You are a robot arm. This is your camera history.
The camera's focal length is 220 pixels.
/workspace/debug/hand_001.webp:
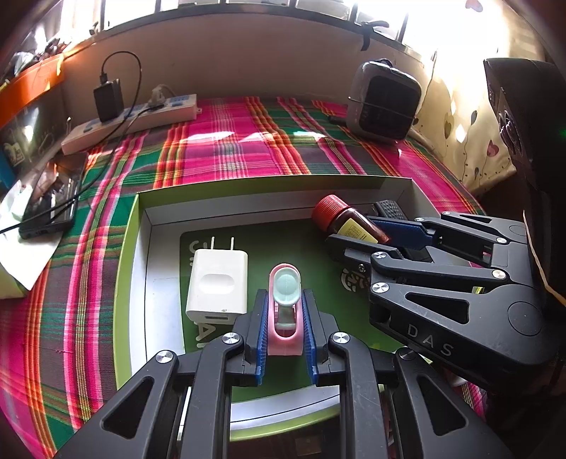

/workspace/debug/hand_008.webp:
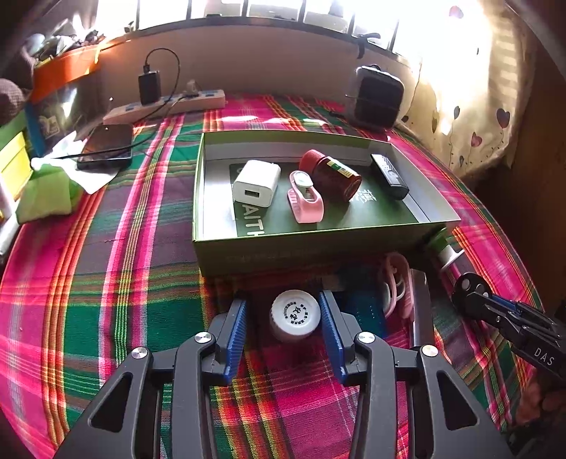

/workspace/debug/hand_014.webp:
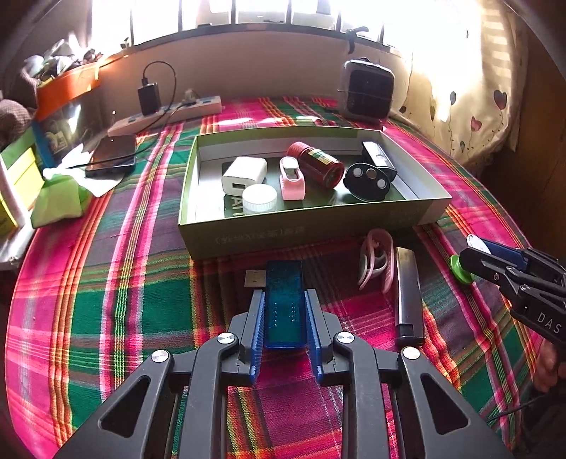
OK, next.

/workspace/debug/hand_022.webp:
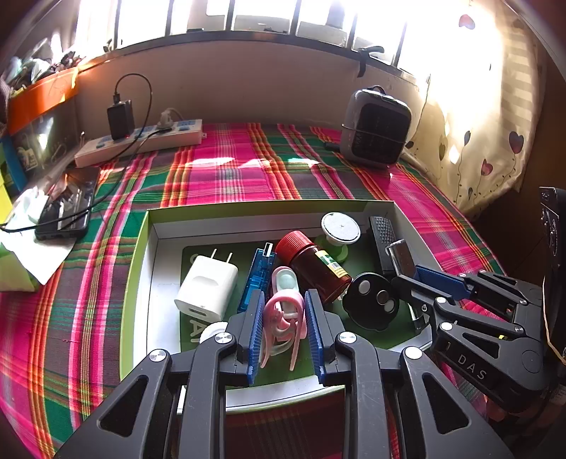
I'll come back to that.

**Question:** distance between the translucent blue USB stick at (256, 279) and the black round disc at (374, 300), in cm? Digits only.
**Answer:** 8.6

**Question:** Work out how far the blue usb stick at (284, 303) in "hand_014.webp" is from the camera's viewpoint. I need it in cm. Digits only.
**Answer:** 11.2

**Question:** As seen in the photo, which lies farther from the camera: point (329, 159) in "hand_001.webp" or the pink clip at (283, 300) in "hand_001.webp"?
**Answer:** point (329, 159) in "hand_001.webp"

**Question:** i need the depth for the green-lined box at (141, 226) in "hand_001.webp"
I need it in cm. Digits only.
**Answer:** 12.8

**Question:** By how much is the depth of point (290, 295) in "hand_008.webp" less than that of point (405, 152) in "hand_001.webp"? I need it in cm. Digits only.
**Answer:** 20.0

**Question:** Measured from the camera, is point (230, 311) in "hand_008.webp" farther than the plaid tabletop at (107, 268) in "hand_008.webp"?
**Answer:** no

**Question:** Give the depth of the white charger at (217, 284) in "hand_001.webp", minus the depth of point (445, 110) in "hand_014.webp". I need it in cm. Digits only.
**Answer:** -30.0

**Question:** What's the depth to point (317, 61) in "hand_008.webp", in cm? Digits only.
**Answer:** 41.7

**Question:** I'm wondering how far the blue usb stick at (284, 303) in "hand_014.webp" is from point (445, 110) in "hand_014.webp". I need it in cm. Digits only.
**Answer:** 68.6

